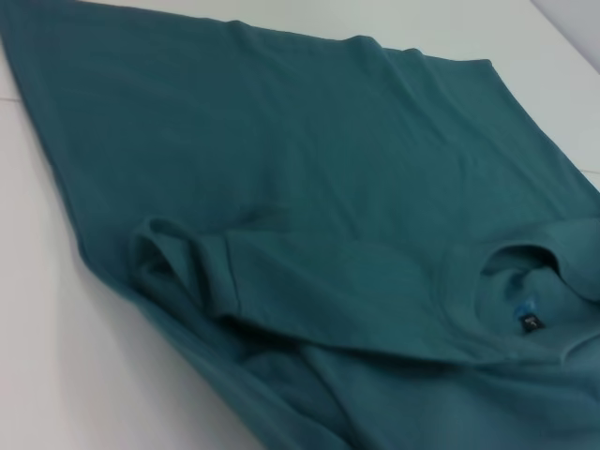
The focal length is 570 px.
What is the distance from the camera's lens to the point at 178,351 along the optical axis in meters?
0.26

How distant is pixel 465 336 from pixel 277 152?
0.17 m

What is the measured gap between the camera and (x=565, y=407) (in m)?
0.35

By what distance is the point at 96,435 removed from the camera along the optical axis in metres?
0.22

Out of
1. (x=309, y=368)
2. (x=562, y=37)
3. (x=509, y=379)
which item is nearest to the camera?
(x=309, y=368)

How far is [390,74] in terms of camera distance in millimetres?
548

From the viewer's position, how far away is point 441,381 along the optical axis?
12.62 inches

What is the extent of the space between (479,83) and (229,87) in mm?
352

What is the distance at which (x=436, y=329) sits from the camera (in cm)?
34.6

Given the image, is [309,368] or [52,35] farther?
[52,35]

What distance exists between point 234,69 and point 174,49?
0.05 metres

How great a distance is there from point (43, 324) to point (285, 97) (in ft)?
0.88

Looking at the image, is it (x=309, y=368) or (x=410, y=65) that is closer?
(x=309, y=368)

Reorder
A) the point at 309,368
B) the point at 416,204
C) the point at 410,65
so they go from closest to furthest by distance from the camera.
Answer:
the point at 309,368
the point at 416,204
the point at 410,65

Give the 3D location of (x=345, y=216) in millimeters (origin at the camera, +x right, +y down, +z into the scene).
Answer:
(35, -9, 383)

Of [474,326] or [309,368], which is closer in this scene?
[309,368]

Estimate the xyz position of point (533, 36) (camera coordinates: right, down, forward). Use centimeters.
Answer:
(36.9, -29.7, 88.9)

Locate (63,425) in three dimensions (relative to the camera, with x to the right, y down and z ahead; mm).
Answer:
(-88, 75, 221)

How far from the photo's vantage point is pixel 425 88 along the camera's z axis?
57.3 centimetres

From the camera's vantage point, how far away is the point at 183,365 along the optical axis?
26.0cm

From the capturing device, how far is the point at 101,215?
0.957ft

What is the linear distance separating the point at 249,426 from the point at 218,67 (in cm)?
27.8

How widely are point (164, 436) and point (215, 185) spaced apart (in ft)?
0.52
